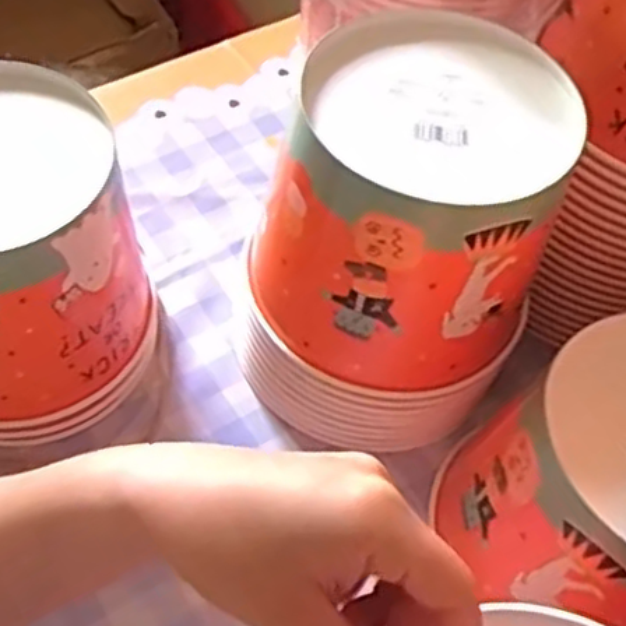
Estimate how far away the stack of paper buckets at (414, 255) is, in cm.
47.8
